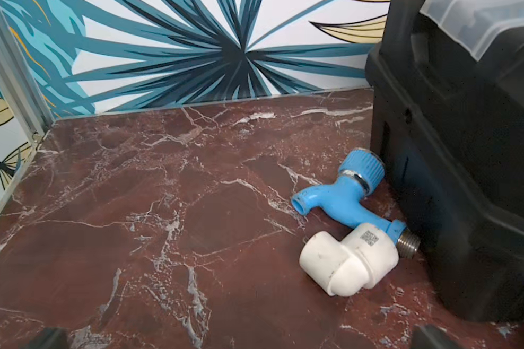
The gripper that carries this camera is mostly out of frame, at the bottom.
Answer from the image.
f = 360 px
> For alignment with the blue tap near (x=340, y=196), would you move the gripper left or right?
right
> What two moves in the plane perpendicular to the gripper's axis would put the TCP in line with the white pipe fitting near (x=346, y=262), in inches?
right by 3.2 in, then down by 4.1 in
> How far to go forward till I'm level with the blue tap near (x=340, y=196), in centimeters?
around 20.1 cm
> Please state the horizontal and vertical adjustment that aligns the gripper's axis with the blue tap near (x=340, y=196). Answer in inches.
right by 3.6 in, then down by 3.9 in
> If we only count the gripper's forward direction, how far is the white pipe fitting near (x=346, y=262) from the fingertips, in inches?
around 5.2 in
